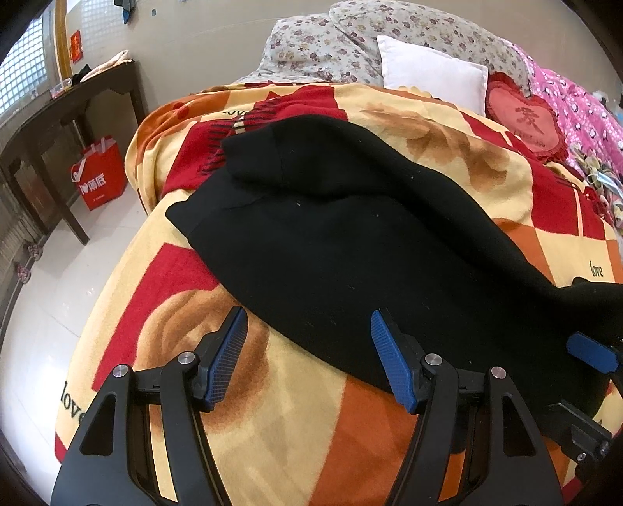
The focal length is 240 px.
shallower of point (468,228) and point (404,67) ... point (468,228)
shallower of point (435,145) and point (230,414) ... point (230,414)
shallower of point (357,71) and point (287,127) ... point (287,127)
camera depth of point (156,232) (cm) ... 21.0
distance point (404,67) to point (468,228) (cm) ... 68.1
